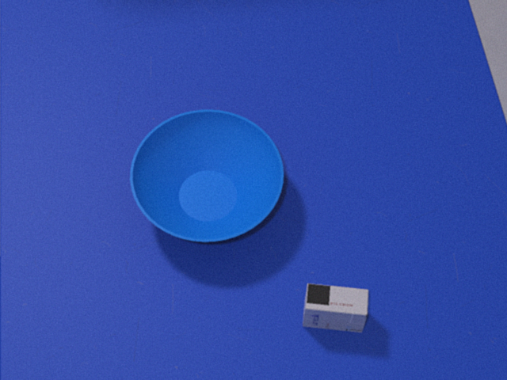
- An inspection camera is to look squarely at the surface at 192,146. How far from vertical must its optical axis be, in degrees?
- 43°
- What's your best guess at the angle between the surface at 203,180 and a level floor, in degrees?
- 0°
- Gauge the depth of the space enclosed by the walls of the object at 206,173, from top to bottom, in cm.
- 5.2 cm
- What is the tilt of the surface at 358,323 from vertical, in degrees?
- 0°
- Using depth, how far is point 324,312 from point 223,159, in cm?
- 23.9 cm
